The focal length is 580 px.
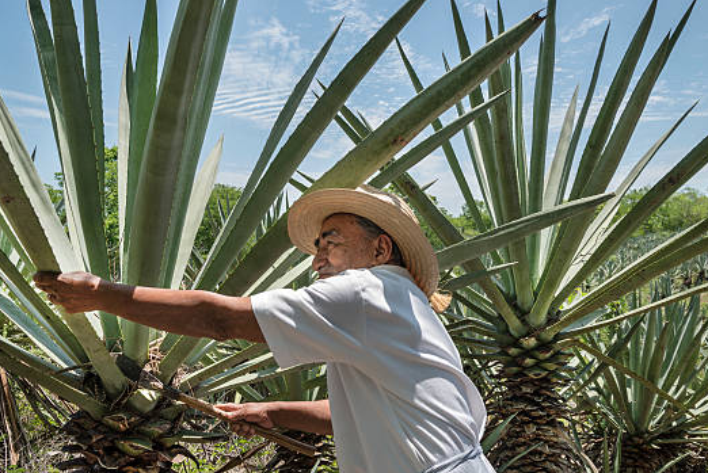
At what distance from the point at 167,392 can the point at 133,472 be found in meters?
0.23

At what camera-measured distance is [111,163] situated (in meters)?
18.5

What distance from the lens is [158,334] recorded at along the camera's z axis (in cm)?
178

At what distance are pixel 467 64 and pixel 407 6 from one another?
0.73 ft

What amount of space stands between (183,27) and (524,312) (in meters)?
2.20

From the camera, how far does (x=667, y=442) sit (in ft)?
13.6

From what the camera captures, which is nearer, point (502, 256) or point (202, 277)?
point (202, 277)

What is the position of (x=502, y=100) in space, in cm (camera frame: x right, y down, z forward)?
(58, -53, 230)

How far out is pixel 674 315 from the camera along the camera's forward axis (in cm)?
505

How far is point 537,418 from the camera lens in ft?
9.50

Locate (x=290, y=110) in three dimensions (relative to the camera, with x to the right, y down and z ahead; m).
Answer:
(-0.23, -0.45, 2.09)

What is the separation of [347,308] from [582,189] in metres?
1.60

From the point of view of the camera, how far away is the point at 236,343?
3477mm

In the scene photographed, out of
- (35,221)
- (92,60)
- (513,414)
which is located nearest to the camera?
(35,221)

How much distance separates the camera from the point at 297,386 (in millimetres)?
2350

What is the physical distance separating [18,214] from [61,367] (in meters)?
0.62

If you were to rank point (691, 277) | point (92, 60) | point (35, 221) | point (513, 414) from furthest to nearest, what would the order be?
point (691, 277) > point (513, 414) > point (92, 60) > point (35, 221)

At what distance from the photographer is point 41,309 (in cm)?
146

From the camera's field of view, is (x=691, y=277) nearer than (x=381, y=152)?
No

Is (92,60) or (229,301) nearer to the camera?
(229,301)

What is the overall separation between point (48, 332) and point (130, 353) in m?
0.29

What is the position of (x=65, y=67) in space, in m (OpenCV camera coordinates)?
(-0.77, -0.45, 1.53)

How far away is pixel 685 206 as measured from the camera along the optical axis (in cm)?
6090
